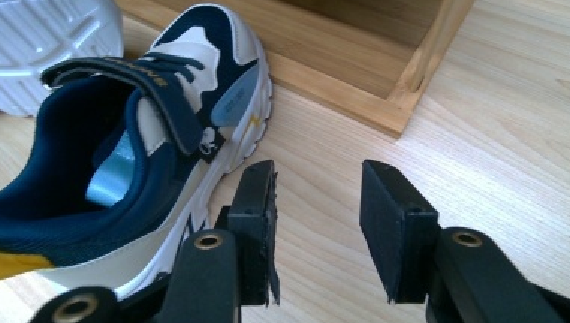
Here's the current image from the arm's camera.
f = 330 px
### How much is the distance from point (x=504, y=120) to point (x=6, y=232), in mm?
Roughly 285 millimeters.

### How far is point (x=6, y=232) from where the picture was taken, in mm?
Roughly 122 millimeters.

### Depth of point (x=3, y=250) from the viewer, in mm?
Roughly 123 millimeters.

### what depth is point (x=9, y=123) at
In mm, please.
Roughly 277 millimeters.

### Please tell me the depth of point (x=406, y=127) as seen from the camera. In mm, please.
Roughly 233 millimeters.

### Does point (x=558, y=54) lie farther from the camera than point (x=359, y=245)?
Yes.

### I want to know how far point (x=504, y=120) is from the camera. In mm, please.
Roughly 226 millimeters.

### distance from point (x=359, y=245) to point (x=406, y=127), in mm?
Roughly 92 millimeters.

